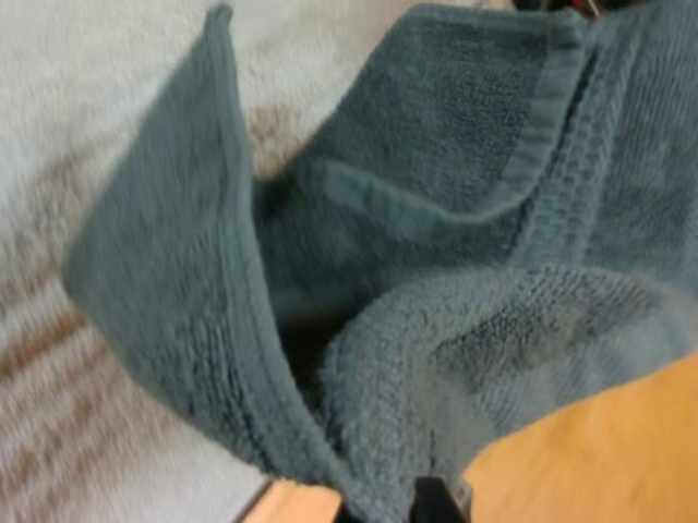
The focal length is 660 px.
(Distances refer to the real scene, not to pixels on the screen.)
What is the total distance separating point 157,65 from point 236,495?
241 mm

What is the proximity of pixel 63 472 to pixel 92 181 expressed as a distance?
0.470 ft

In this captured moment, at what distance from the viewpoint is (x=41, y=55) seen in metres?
0.343

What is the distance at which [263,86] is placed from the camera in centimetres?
41.5

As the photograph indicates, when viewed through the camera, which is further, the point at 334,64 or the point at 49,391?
the point at 334,64

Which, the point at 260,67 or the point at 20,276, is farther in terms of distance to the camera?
the point at 260,67

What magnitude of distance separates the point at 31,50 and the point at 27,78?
0.053 ft

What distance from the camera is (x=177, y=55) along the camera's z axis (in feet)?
1.270

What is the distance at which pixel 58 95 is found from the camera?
34.3 cm

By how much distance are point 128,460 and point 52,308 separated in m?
0.081

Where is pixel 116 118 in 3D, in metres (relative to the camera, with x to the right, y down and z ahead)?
(-0.132, -0.083, 0.358)

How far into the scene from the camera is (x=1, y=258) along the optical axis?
0.312 metres

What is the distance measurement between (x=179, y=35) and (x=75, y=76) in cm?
6.9

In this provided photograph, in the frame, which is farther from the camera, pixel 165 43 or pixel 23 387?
pixel 165 43

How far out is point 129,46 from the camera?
37.1 centimetres

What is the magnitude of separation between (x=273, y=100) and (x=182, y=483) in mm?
231

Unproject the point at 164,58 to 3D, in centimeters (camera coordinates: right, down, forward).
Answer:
(-11.4, -12.3, 38.2)

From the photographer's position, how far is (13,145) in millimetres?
325

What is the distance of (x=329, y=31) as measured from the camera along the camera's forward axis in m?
0.457

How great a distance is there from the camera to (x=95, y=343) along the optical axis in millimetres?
327

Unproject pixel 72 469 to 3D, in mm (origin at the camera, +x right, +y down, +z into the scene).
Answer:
(-135, 91, 310)
